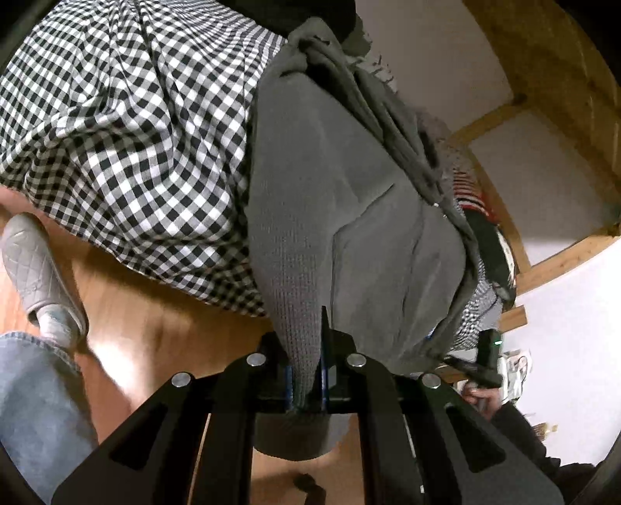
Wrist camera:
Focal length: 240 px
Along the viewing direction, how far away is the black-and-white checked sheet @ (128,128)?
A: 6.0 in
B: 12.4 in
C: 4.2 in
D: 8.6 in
C
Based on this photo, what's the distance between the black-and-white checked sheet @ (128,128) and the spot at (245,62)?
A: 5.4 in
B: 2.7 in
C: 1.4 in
A
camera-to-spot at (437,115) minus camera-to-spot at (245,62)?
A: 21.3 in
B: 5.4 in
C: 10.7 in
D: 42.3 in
D
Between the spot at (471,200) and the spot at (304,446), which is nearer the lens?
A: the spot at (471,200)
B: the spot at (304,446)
B
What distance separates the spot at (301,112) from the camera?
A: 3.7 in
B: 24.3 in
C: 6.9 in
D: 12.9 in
C
